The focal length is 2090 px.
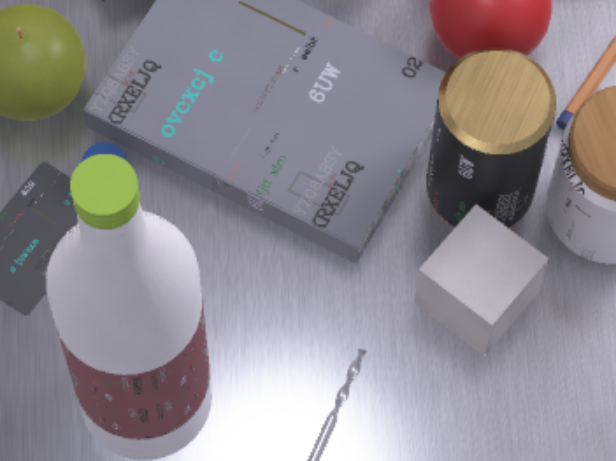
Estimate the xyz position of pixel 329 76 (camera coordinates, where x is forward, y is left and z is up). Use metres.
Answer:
(1.269, -0.013, 0.094)

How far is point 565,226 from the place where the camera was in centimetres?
122.7

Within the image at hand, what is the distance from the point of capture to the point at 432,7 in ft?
4.17

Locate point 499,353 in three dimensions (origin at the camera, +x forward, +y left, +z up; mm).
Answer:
(1227, -112, -72)

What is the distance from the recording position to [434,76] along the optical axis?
1.27 m

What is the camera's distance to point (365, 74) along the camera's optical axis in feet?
4.17

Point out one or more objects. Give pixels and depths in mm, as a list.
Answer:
- block [479, 279]: 1188 mm
- book [269, 104]: 1261 mm
- can [490, 135]: 1147 mm

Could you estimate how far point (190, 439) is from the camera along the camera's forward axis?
1.20 metres

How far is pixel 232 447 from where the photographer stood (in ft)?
3.95

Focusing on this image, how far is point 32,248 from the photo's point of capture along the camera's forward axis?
4.101ft

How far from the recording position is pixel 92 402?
3.698 ft
